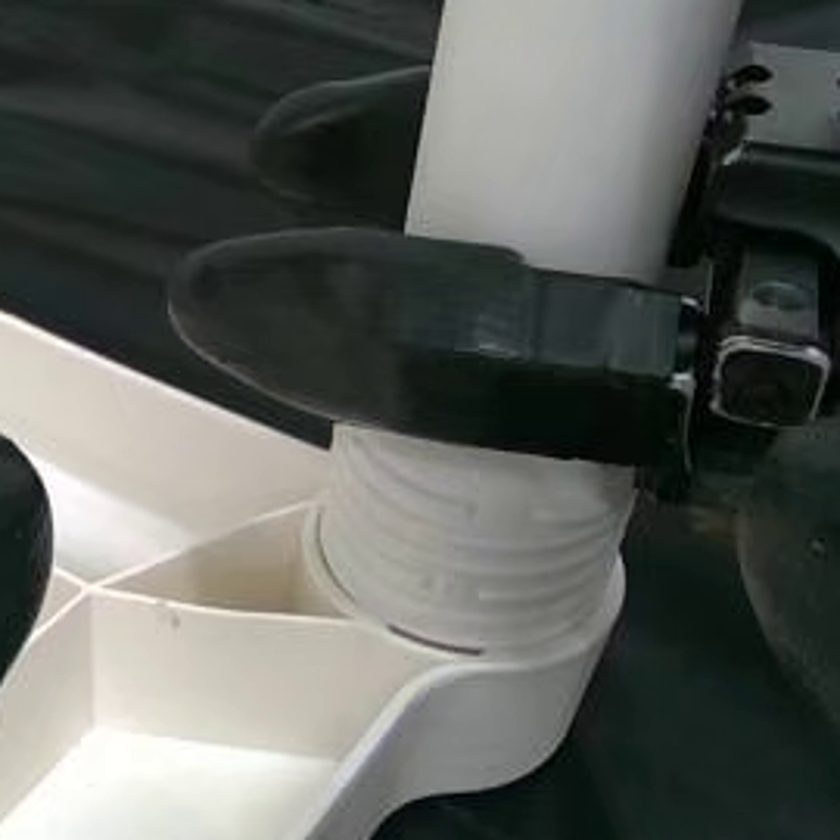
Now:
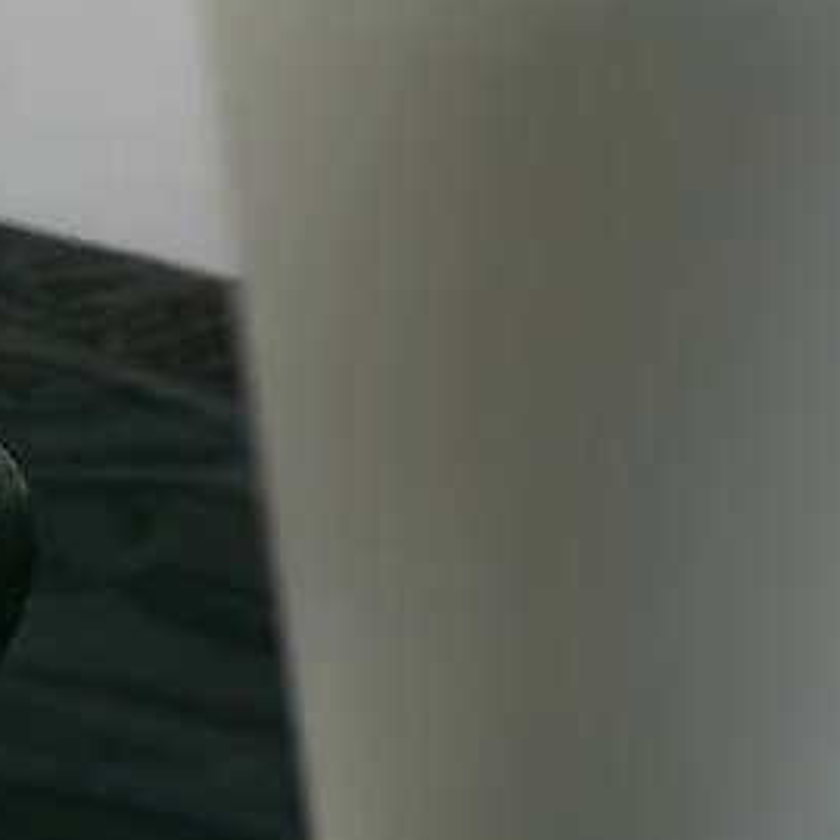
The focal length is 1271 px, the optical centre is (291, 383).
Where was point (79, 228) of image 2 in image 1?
out of view
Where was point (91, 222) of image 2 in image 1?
out of view
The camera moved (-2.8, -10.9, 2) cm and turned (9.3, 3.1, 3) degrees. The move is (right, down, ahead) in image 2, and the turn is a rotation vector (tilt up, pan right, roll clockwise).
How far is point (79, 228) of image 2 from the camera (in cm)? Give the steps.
In image 1: out of view, so can't triangulate
Estimated depth ≈ 78.8 cm
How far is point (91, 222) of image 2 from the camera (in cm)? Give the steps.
In image 1: out of view, so can't triangulate
Estimated depth ≈ 79.4 cm
